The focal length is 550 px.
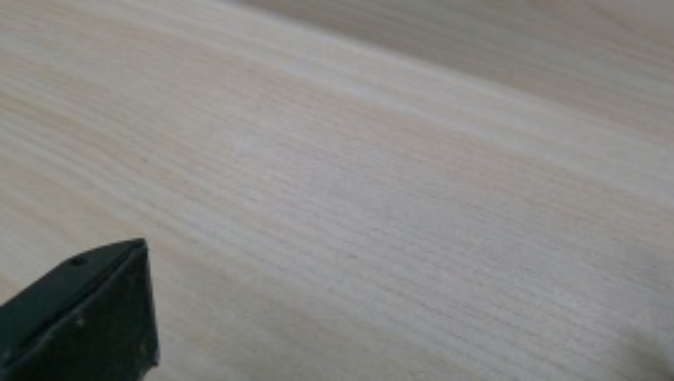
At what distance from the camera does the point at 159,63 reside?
0.168 meters

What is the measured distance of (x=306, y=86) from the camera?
15.3cm

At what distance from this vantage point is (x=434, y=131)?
0.450ft

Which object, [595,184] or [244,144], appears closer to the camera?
[595,184]

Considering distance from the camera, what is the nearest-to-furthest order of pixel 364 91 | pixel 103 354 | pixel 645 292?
pixel 103 354, pixel 645 292, pixel 364 91

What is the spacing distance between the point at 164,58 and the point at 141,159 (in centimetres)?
3.8

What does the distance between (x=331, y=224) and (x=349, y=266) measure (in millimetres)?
12

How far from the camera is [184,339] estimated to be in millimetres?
116

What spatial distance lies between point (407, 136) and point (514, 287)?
47mm

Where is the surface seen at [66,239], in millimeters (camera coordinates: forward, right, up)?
(137, -66, -12)

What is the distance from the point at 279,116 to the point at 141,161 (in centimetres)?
3.8

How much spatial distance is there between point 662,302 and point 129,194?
0.412ft

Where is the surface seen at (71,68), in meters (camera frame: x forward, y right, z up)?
(0.173, -0.081, 0.037)

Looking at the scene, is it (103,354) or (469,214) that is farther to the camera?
(469,214)

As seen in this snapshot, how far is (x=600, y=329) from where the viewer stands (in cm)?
10.3

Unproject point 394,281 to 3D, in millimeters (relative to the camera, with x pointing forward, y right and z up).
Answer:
(116, 13, -20)

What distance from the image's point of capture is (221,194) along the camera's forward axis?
137mm

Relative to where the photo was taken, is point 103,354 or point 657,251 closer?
point 103,354

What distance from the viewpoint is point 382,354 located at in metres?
0.107

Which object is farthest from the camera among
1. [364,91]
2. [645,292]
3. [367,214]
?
[364,91]

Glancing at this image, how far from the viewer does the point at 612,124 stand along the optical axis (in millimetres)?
130

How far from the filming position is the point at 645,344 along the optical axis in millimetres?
100
